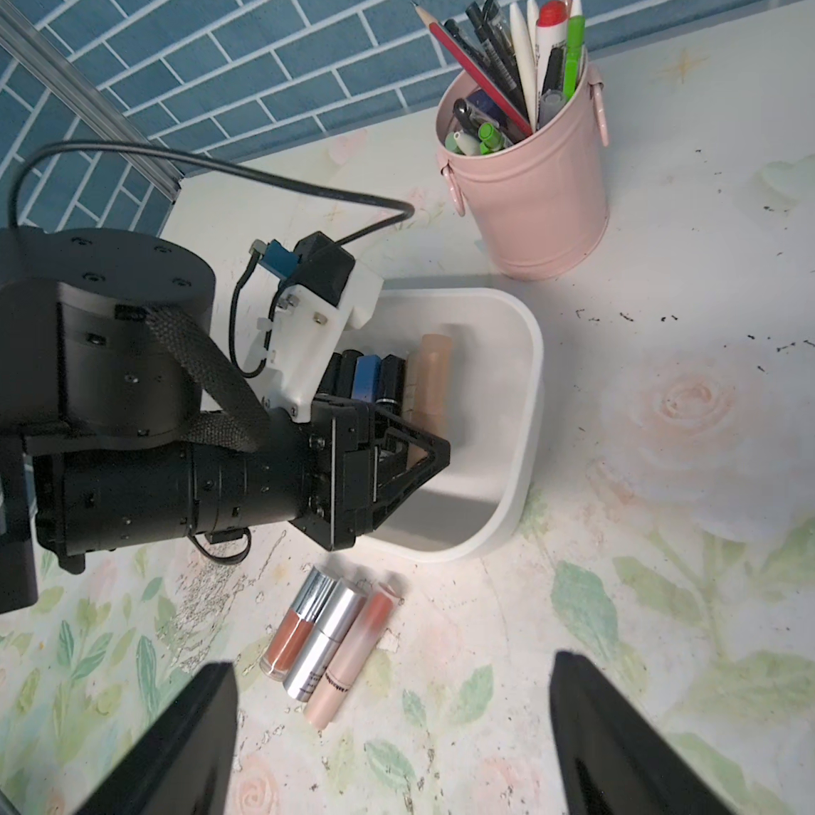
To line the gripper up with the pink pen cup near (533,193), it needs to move 9.5 centimeters right.
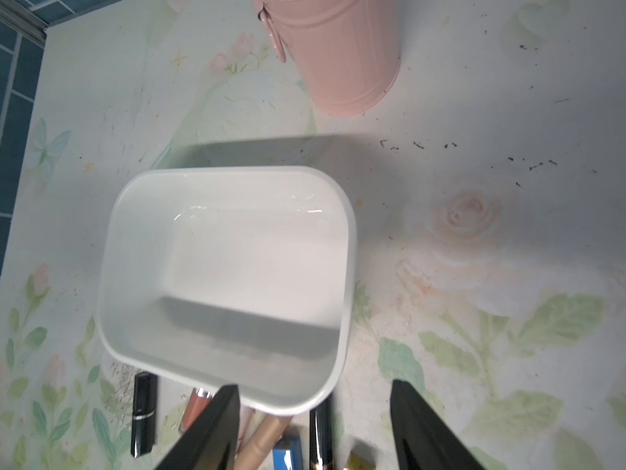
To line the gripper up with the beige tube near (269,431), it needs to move 3.6 centimeters left.
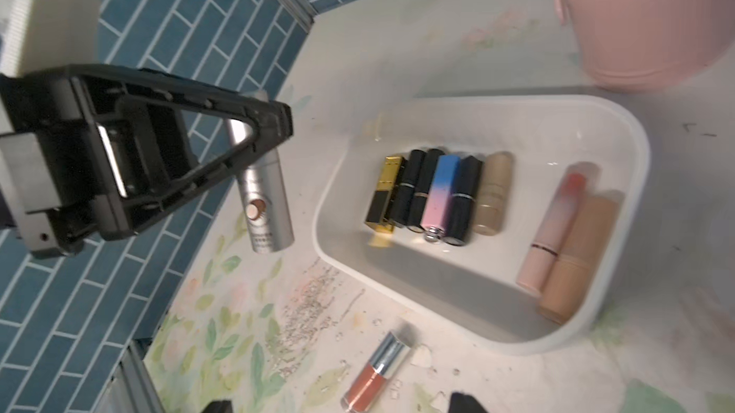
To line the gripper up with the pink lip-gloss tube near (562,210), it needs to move 16.8 centimeters right.
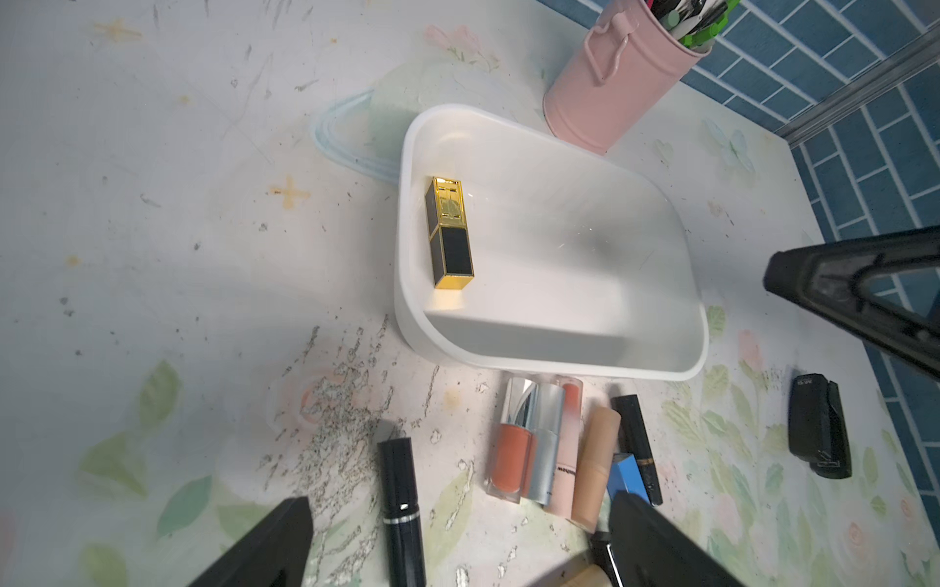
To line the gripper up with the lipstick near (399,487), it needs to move 3.3 centimeters left.
